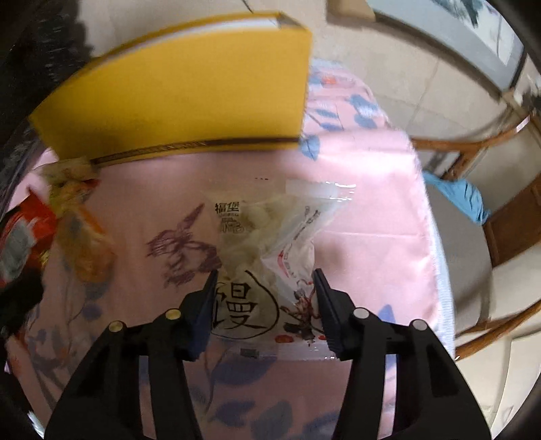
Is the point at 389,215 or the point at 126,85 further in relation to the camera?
the point at 389,215

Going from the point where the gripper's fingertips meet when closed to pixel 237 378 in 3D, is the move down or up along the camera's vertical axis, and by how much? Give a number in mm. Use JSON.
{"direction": "down", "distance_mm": 71}

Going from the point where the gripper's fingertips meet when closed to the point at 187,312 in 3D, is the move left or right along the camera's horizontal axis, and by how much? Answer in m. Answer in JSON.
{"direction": "left", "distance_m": 0.035}

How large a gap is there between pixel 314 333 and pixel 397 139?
0.21 m

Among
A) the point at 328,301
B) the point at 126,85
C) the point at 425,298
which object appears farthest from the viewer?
the point at 425,298

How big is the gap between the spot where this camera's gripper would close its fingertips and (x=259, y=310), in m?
0.04

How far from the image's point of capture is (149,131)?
15.6 cm

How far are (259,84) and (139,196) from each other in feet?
0.50

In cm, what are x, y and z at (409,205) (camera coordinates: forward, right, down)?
(16.8, 13.7, -1.6)

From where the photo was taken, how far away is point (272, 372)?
0.11m

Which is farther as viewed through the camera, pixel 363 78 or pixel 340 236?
pixel 363 78

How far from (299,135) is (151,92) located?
0.442ft

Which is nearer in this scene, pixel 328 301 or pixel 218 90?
pixel 328 301

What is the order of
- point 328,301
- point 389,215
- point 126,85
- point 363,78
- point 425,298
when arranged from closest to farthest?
point 328,301, point 126,85, point 425,298, point 389,215, point 363,78

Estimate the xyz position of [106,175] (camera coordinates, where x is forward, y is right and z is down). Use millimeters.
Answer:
(193, -199, -56)

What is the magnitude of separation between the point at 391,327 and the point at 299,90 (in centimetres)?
16.1

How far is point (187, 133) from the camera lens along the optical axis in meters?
0.17

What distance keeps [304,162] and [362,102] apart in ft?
0.58

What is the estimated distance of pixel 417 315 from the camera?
0.412ft

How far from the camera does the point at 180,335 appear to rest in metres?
0.07

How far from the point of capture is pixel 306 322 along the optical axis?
9.3cm

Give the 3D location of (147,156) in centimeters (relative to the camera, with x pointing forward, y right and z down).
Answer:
(18.5, -12.8, -6.8)

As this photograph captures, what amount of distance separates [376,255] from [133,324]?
0.20 metres

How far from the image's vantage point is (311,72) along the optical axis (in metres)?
0.31

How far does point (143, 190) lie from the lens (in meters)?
0.18

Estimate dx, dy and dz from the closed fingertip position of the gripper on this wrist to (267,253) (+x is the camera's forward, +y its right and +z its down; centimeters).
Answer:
(-2.9, -0.1, -2.1)

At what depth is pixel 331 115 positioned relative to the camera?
23.6 centimetres
